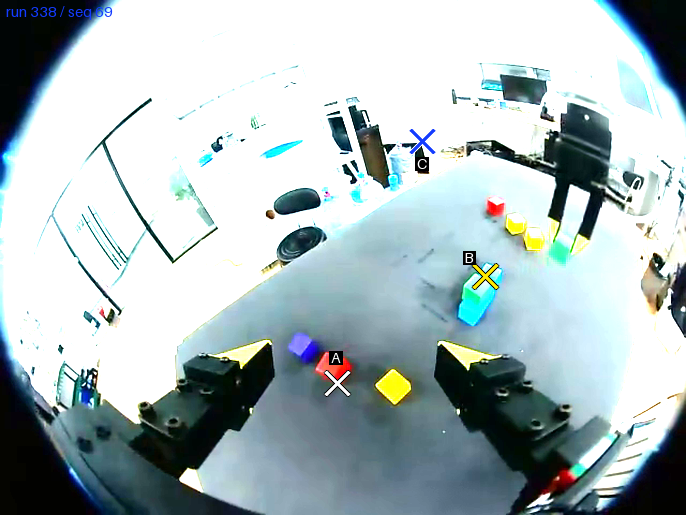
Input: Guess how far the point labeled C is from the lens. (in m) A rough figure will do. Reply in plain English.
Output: Estimated at 2.37 m.
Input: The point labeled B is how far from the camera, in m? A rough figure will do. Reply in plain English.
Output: Estimated at 0.31 m.
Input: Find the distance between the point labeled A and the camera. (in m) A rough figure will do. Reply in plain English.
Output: The point labeled A sits about 0.28 m away.
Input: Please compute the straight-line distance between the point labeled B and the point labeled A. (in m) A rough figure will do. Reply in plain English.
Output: roughly 0.27 m
